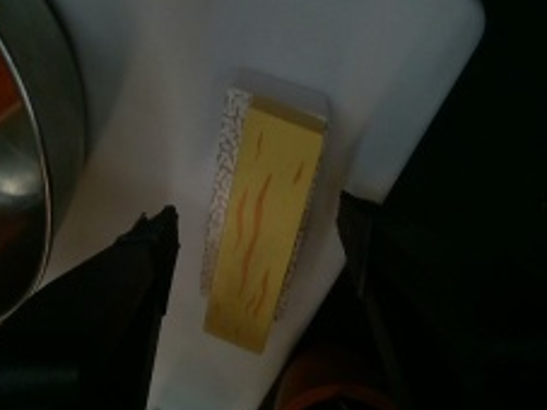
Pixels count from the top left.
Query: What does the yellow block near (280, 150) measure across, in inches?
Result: about 1.0 inches
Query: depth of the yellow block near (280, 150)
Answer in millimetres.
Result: about 132 millimetres
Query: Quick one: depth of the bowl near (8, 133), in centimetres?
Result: about 17.6 centimetres
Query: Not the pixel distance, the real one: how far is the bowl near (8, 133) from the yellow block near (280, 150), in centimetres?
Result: about 13.0 centimetres
